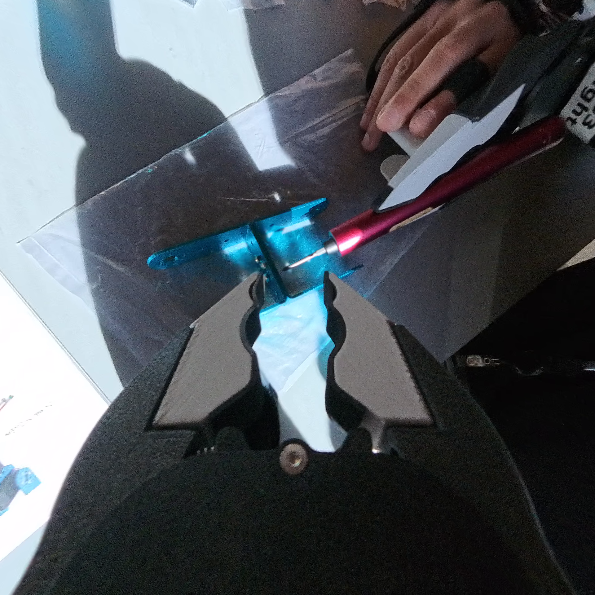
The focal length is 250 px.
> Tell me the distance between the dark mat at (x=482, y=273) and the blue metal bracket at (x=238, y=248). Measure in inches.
8.7in
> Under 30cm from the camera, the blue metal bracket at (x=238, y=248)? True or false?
true
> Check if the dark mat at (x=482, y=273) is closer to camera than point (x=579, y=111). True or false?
false
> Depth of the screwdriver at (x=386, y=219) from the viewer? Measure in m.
0.162m
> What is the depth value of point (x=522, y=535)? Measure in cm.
4.5cm
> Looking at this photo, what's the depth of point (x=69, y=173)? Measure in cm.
16.0cm
